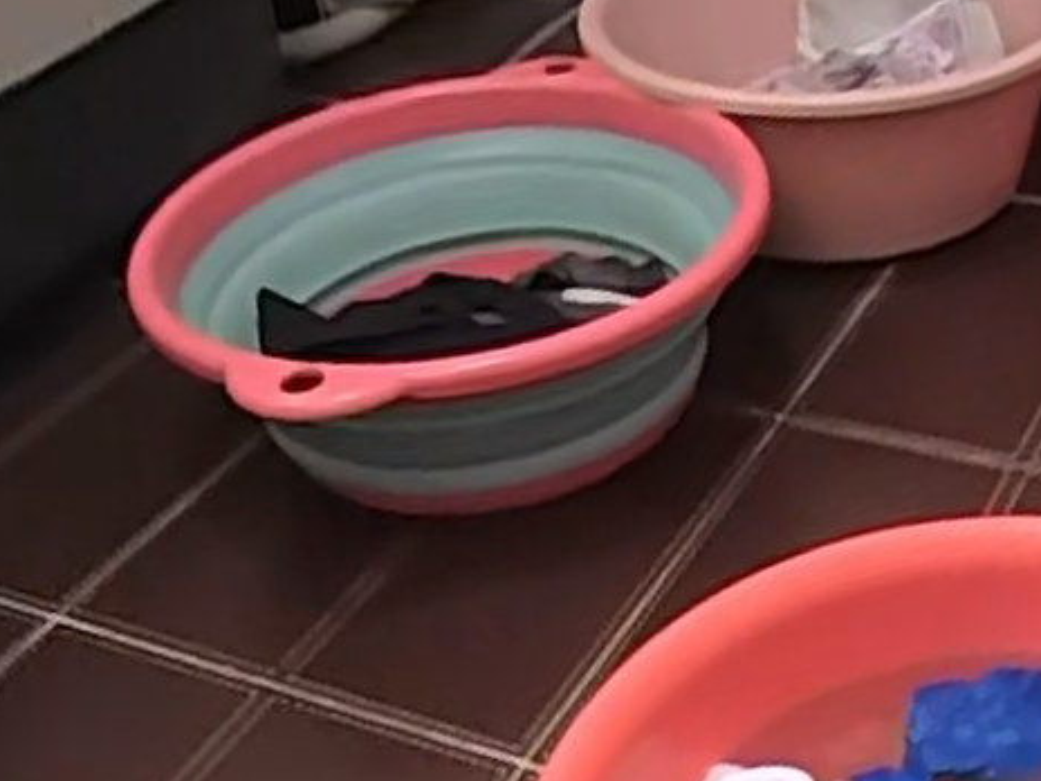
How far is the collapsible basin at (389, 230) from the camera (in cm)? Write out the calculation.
Edge pixels: (125, 262), (749, 262)
Physical size ~ 36.8 cm
Size in pixels = 749 - 125 = 624 px
Focal length ~ 1590 px
Distance = focal length * physical size / size in pixels = 1590 * 36.8 / 624 = 93.8 cm
